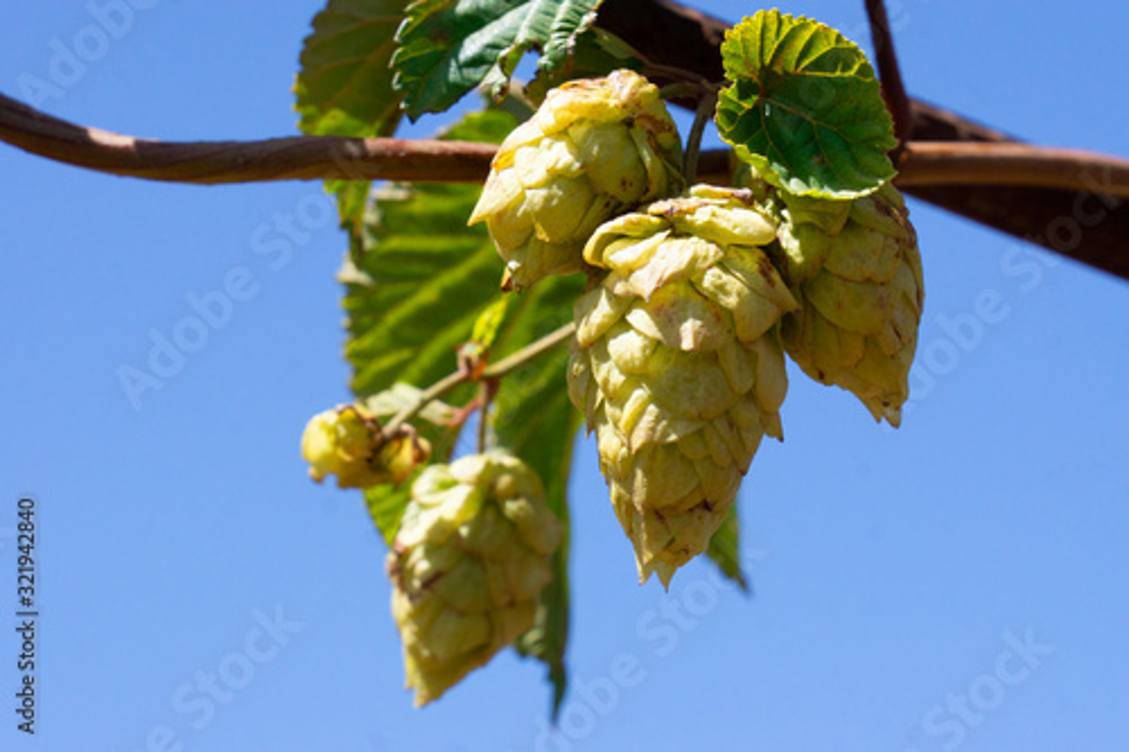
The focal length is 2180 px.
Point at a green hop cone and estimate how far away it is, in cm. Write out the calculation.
Pixel: (678, 366)
Endpoints: (664, 583), (701, 186)
Size in the image = √((701 - 664)² + (583 - 186)²) = 399 px
Real size ≈ 4.4 cm
Distance from the camera = focal length · real size / size in the image = 2180 · 4.4 / 399 = 24.0 cm
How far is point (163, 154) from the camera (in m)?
0.265
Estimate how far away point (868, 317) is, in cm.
24.5
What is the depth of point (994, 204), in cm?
35.5
